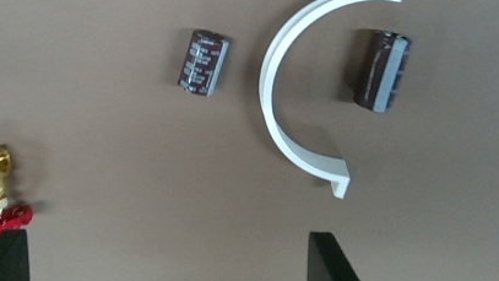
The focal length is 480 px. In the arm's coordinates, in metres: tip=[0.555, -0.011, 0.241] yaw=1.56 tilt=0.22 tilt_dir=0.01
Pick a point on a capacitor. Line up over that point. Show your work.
Capacitor: pixel (209, 47)
Going straight down, the gripper lands at: (182, 69)
Offset right in the picture ≈ 0.021 m
Offset up in the picture ≈ 0.019 m
Picture right, in the arm's axes = (cos(yaw), sin(yaw)) = (cos(1.56), sin(1.56)) = (0.011, 1.000)
Picture up, in the arm's axes = (-sin(yaw), cos(yaw)) = (-1.000, 0.011)
Move = offset right × picture right + offset up × picture up = 0.021 × (0.011, 1.000) + 0.019 × (-1.000, 0.011) = (-0.019, 0.021) m
New position = tip + move = (0.555, -0.011) + (-0.019, 0.021) = (0.536, 0.010) m
Distance to move = √((-0.019)² + 0.021²) = 0.028 m
Lined up before the move (within 0.02 m)? 0.028 ≥ 0.02, so no
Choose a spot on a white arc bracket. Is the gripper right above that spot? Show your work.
White arc bracket: pixel (325, 167)
Going straight down, the gripper lands at: (182, 69)
Offset right in the picture ≈ 0.120 m
Offset up in the picture ≈ -0.092 m
Picture right, in the arm's axes = (cos(yaw), sin(yaw)) = (cos(1.56), sin(1.56)) = (0.011, 1.000)
Picture up, in the arm's axes = (-sin(yaw), cos(yaw)) = (-1.000, 0.011)
Move = offset right × picture right + offset up × picture up = 0.120 × (0.011, 1.000) + (-0.092) × (-1.000, 0.011) = (0.093, 0.119) m
New position = tip + move = (0.555, -0.011) + (0.093, 0.119) = (0.648, 0.108) m
Distance to move = √(0.093² + 0.119²) = 0.151 m
Lined up (within 0.02 m)? 0.151 ≥ 0.02, so no
